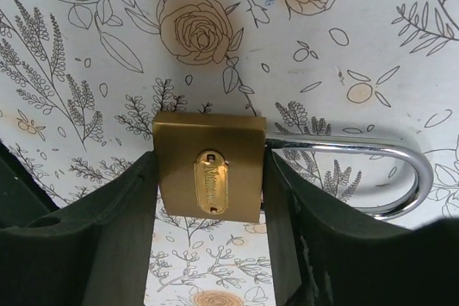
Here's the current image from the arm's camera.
Input: Find the distance between the brass padlock at pixel (209, 153) and the camera. Report lengths in inches. Roughly is fine. Leave out the unit.
Output: 5
